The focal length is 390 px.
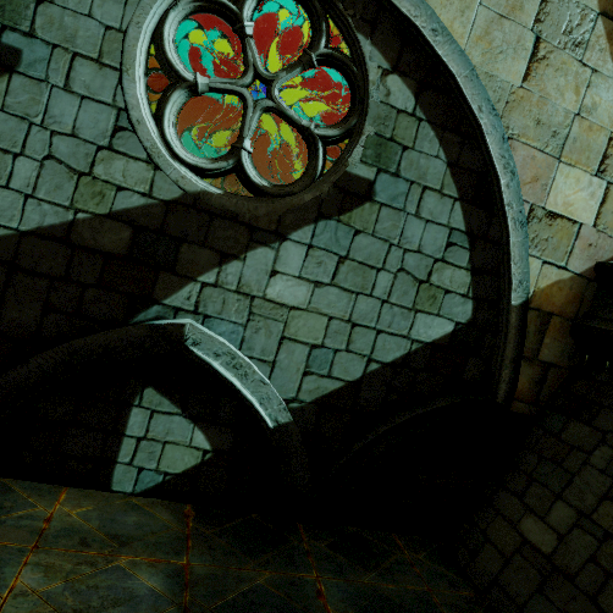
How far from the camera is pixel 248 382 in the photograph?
15.6 ft

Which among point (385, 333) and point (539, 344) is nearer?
point (385, 333)

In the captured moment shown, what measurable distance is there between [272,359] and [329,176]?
241cm

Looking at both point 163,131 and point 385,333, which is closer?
point 163,131

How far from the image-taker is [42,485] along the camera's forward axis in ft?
14.3

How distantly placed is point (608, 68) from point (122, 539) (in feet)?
27.7

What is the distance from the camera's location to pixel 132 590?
3.55 metres

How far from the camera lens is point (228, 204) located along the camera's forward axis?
4520 millimetres

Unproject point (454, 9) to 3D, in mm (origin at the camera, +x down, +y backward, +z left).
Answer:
(-3748, -4762, -1858)

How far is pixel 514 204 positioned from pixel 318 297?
302 cm

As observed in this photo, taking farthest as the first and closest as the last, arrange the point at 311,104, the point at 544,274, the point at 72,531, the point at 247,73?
the point at 311,104 → the point at 544,274 → the point at 247,73 → the point at 72,531

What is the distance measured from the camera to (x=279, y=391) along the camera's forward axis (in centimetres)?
508

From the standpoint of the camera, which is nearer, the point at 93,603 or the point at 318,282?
the point at 93,603

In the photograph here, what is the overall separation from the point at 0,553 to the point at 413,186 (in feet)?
18.9

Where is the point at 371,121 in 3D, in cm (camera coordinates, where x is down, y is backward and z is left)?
(-233, -479, -81)

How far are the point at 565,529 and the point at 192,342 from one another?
16.0 ft

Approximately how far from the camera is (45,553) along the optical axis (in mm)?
3590

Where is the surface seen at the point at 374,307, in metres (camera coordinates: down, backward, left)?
(-0.01, -5.23, -0.88)

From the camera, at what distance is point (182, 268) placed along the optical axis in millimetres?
4502

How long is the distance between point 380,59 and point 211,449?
5.23 m

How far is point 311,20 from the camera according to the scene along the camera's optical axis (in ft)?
14.8

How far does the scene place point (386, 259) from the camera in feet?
16.9

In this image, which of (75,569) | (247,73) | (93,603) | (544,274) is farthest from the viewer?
(544,274)
